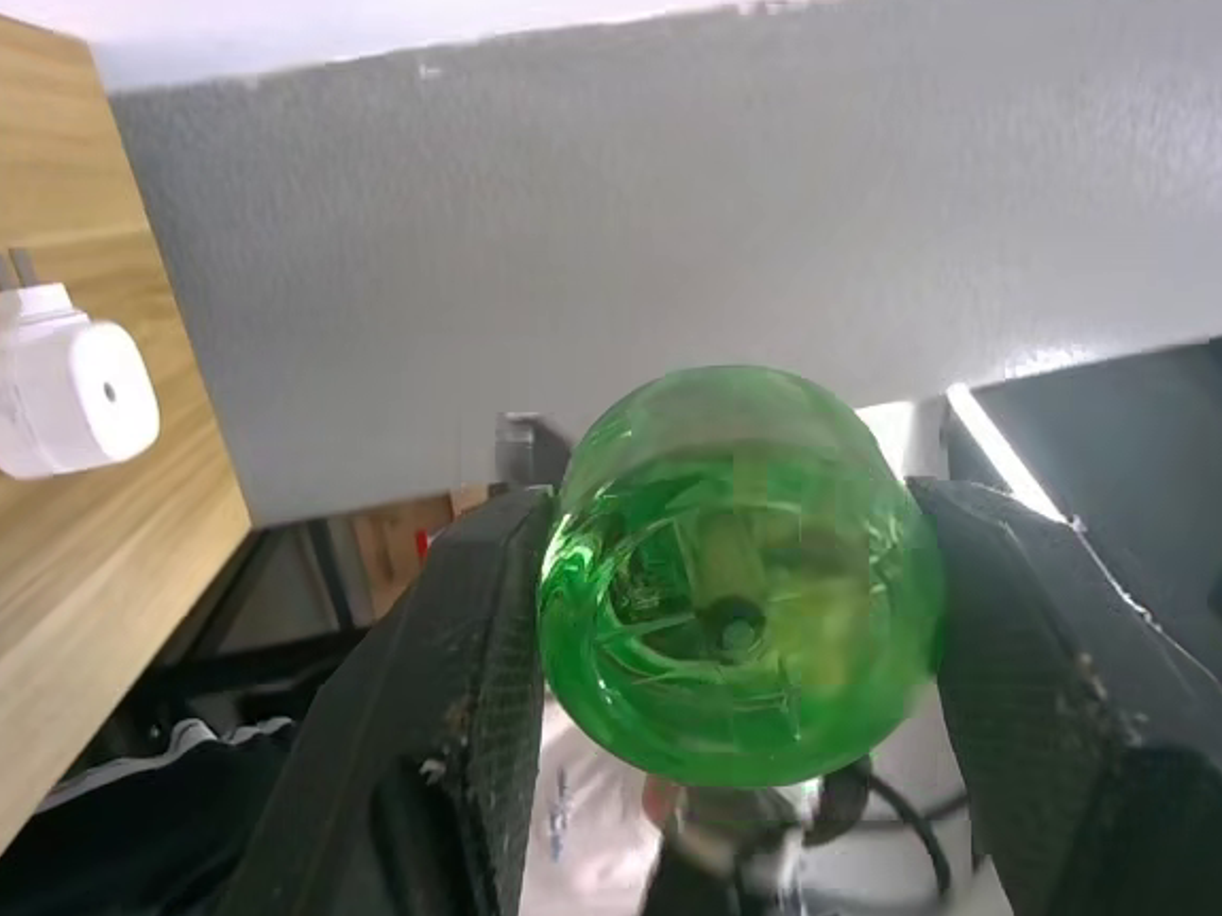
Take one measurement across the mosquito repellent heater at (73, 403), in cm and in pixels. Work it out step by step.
Actual size ≈ 6.8 cm
Edges: (73, 304), (73, 472)
Size in pixels = 472 − 304 = 168 px
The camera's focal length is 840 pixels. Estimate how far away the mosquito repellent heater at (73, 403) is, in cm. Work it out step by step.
Depth = focal length × actual size ÷ size in pixels = 840 × 6.8 ÷ 168 = 34.0 cm
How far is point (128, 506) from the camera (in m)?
0.406
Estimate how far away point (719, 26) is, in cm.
66.0
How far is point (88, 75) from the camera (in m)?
0.448
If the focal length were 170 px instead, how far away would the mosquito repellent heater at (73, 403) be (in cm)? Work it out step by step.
Depth = focal length × actual size ÷ size in pixels = 170 × 6.8 ÷ 168 = 6.9 cm
